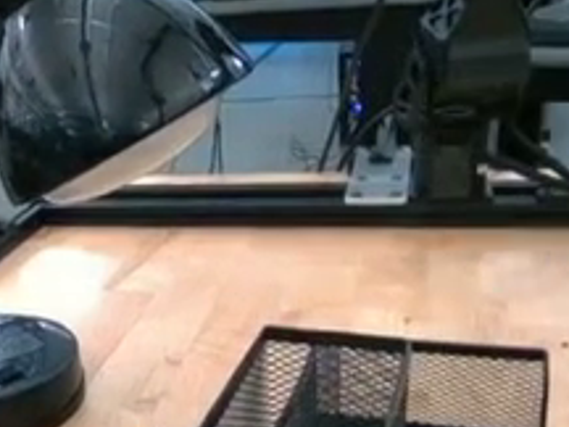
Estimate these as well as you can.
### Depth reading at the spot at (14, 230) in centimetres? Spell it out.
seventy-five centimetres

### Depth reading at the spot at (412, 204) in centimetres? Spell it out.
seventy-five centimetres

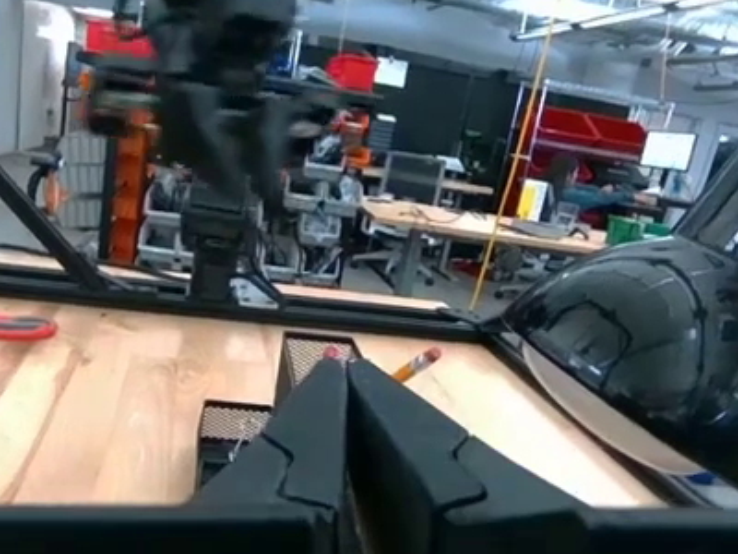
### Depth reading at the spot at (458, 45) in centimetres? Spell it out.
four hundred sixty-nine centimetres

### Depth reading at the spot at (369, 506) in centimetres? Spell it out.
eight centimetres

